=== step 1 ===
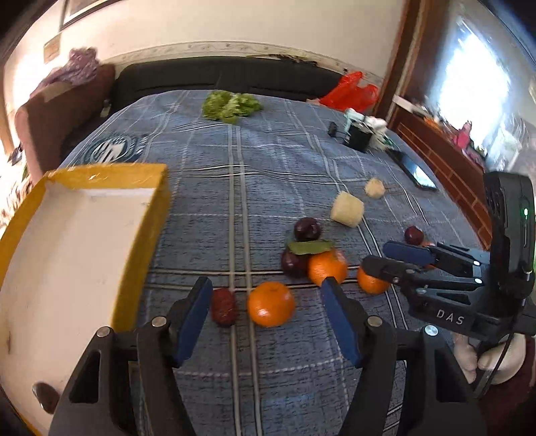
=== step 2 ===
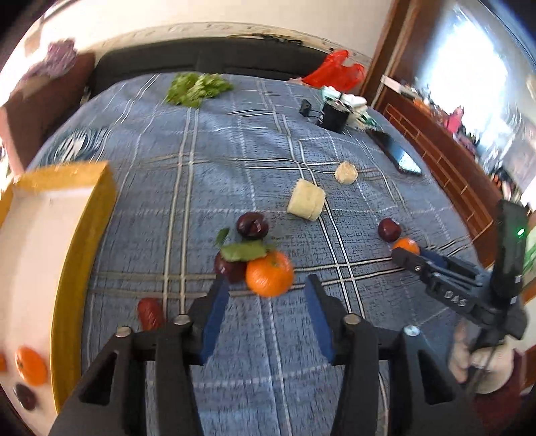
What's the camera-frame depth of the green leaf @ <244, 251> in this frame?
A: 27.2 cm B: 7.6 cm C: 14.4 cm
C
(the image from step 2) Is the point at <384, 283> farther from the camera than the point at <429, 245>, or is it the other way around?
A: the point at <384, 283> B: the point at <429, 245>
B
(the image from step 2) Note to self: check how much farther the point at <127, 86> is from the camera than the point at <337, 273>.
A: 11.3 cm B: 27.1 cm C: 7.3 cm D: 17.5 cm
D
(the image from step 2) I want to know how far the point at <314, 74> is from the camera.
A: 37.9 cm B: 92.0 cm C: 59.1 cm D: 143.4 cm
B
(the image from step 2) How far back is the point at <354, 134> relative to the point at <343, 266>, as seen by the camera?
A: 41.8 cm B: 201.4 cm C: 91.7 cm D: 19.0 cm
D
